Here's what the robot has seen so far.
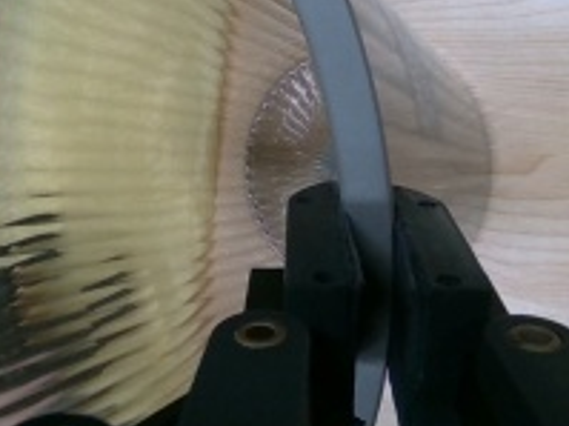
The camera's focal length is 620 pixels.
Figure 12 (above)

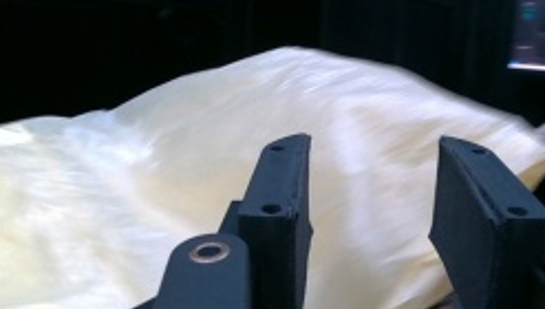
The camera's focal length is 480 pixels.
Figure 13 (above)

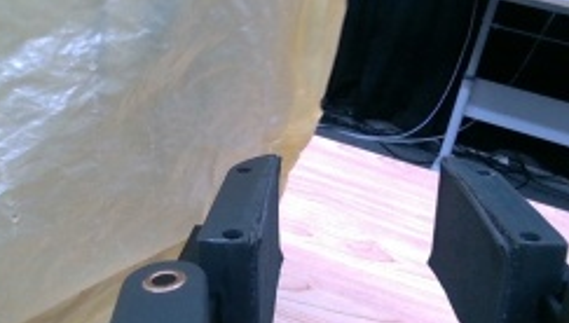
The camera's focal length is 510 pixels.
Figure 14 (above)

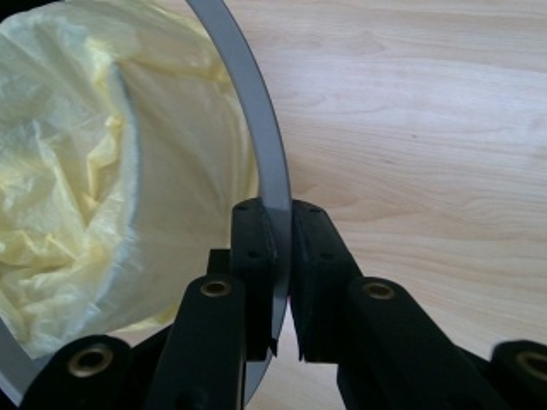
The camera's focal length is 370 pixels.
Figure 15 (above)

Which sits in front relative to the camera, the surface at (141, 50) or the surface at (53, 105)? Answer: The surface at (141, 50)
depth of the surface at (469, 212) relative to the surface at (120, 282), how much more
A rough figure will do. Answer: ~140 mm
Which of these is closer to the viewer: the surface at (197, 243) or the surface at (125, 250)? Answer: The surface at (125, 250)
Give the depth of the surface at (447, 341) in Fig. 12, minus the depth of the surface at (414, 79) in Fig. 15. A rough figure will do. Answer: -309 mm
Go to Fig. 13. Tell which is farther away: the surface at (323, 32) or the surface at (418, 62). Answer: The surface at (418, 62)
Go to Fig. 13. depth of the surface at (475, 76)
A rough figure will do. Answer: ~1982 mm
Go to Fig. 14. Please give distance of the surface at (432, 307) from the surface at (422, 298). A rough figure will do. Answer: ~11 mm
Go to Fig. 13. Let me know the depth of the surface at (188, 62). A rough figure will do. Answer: ~1527 mm
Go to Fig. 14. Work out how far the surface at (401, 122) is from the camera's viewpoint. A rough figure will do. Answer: ~2157 mm
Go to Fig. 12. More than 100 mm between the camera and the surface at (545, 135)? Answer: Yes
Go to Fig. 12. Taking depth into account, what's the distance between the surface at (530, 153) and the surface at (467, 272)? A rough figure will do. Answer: ~299 mm
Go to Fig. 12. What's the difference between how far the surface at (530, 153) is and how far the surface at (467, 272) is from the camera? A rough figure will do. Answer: ~271 mm
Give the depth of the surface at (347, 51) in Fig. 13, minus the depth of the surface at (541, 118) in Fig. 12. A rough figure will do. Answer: 1255 mm
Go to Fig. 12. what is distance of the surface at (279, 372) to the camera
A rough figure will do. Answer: ~66 mm
